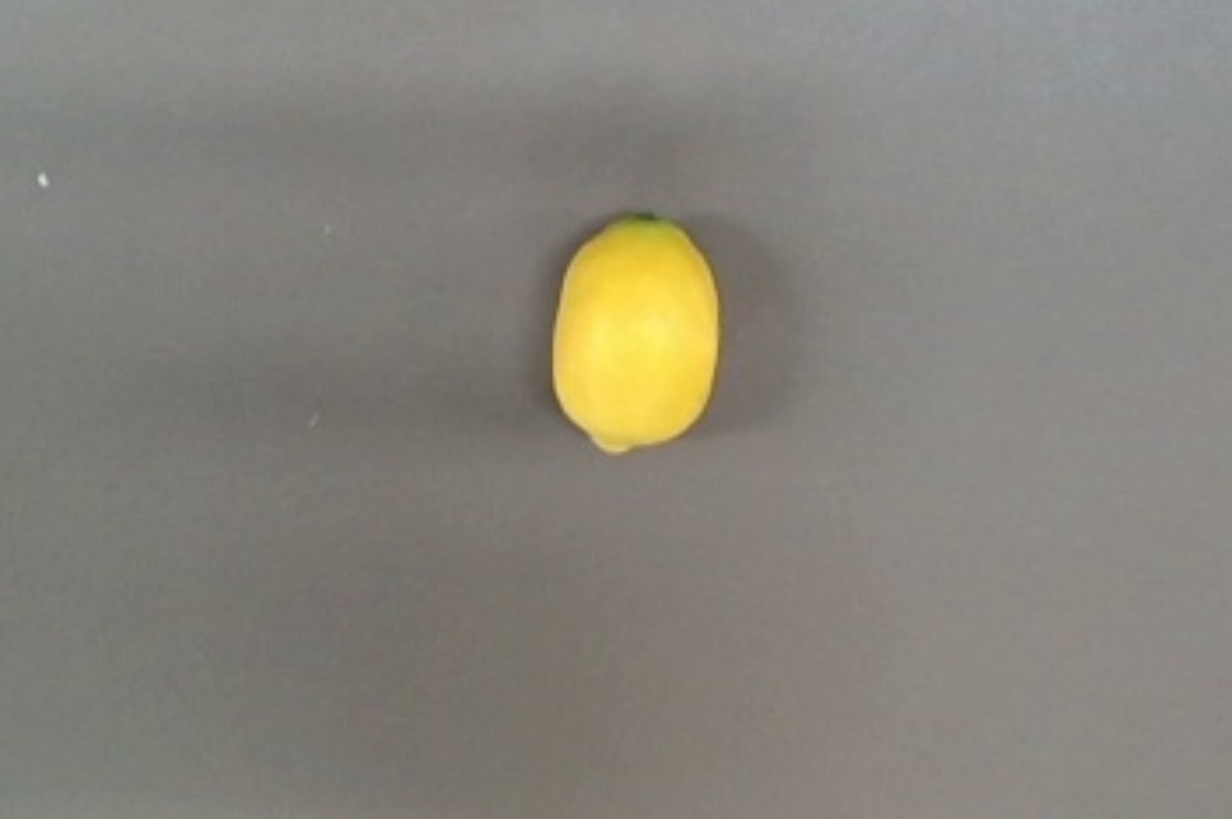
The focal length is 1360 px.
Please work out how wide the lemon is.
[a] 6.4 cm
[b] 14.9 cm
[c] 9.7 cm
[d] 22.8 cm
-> a
